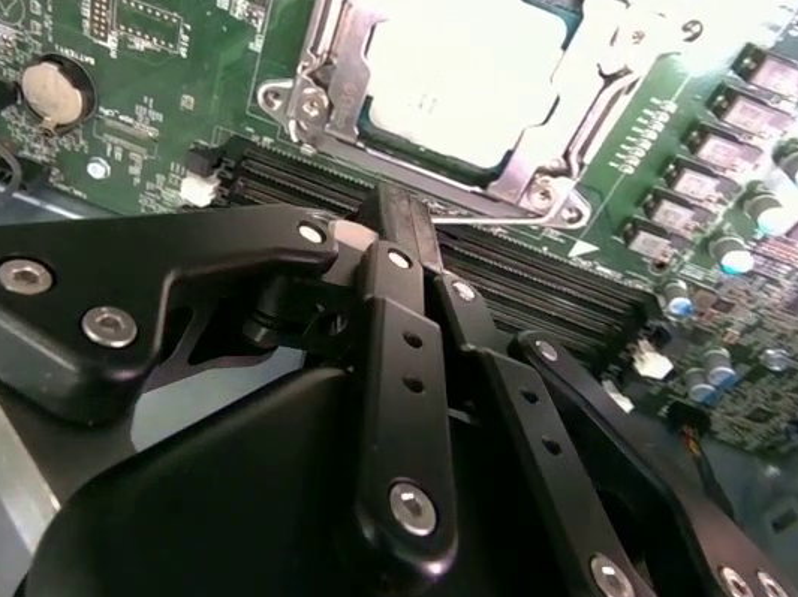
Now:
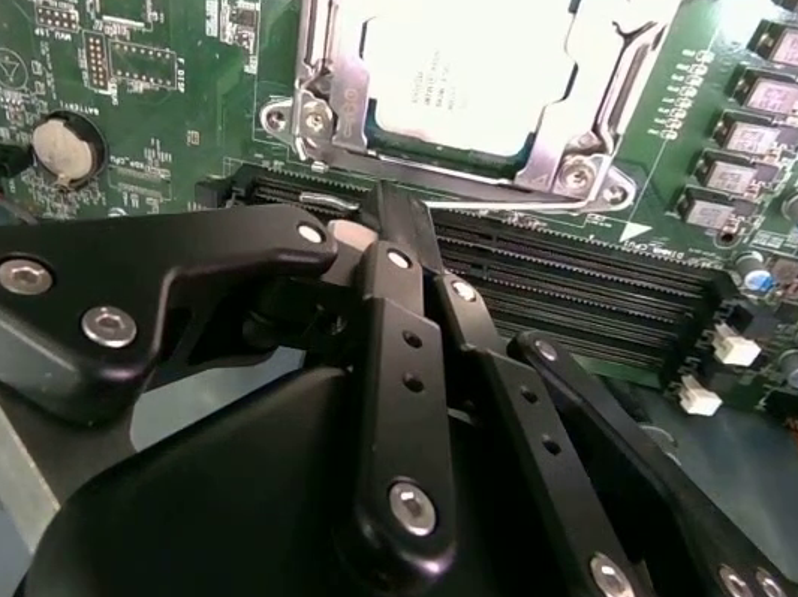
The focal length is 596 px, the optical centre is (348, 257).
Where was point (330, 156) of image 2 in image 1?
[318, 140]
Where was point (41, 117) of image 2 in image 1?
[33, 57]
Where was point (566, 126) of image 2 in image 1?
[541, 149]
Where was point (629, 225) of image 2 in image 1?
[579, 243]
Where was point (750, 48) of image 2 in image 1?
[707, 106]
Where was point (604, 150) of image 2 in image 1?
[569, 174]
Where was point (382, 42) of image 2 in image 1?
[388, 45]
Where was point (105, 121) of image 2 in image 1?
[100, 72]
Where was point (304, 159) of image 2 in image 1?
[295, 140]
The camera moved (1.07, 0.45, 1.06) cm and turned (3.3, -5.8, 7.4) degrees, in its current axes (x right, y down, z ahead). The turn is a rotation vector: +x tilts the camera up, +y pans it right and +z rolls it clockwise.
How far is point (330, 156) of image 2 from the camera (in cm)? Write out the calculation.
Same point in image 1: (318, 140)
Lens distortion: small
Without the rotation = (318, 140) rotated by (-3.3, 5.8, -7.4) degrees = (366, 176)
Disparity in x = 366 − 330 = 36 px
Pixels from centre = 366 − 348 = 18 px
Depth = (focal length × move right − pixels from centre × move ahead) ÷ disparity = (596 × 1.07 − 18 × 1.06) ÷ 36 = (637.72 − 19.08) ÷ 36 = 618.64 ÷ 36 = 17.2 cm
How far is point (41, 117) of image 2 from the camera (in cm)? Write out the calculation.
Same point in image 1: (33, 57)
Lens distortion: small
Without the rotation = (33, 57) rotated by (-3.3, 5.8, -7.4) degrees = (91, 138)
Disparity in x = 91 − 41 = 50 px
Pixels from centre = 91 − 348 = -257 px
Depth = (focal length × move right − pixels from centre × move ahead) ÷ disparity = (596 × 1.07 − (-257) × 1.06) ÷ 50 = (637.72 − (-272.42)) ÷ 50 = 910.14 ÷ 50 = 18.2 cm
